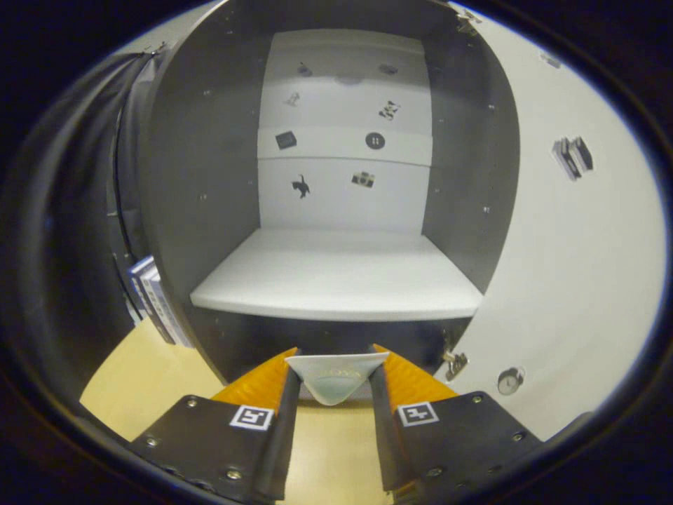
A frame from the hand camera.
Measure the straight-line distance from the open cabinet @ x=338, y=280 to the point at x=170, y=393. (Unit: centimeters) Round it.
53 cm.

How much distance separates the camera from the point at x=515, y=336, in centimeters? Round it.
14 cm.

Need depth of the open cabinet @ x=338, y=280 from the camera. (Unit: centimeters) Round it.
27 cm.

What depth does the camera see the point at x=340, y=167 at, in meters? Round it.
0.41 m.

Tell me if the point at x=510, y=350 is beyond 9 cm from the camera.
Yes.

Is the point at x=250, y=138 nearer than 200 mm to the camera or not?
No.

